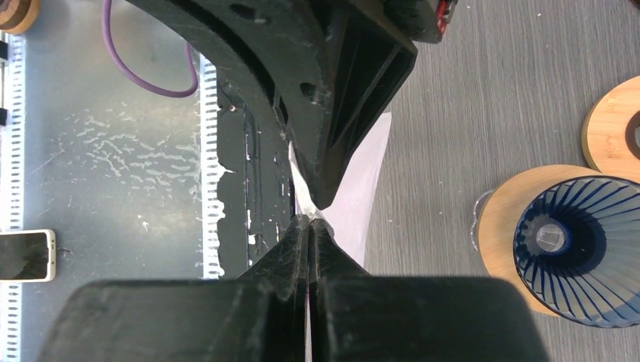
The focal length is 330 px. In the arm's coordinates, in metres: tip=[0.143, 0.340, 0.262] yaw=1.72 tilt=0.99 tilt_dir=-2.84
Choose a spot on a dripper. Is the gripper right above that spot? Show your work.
Dripper: at (576, 249)
Spot straight below the gripper: (360, 219)
Offset right in the picture ~ 0.182 m
Offset up in the picture ~ -0.023 m
Picture right, in the arm's axes = (cos(yaw), sin(yaw)) = (cos(1.72), sin(1.72)) = (-0.149, 0.989)
Picture up, in the arm's axes = (-sin(yaw), cos(yaw)) = (-0.989, -0.149)
Move = offset right * picture right + offset up * picture up = 0.182 * (-0.149, 0.989) + (-0.023) * (-0.989, -0.149) = (-0.004, 0.183) m
Goal = tip + move = (0.143, 0.340) + (-0.004, 0.183) = (0.139, 0.523) m
Distance to move = sqrt((-0.004)**2 + 0.183**2) = 0.183 m
Lined up (within 0.02 m)? 0.183 >= 0.02, so no
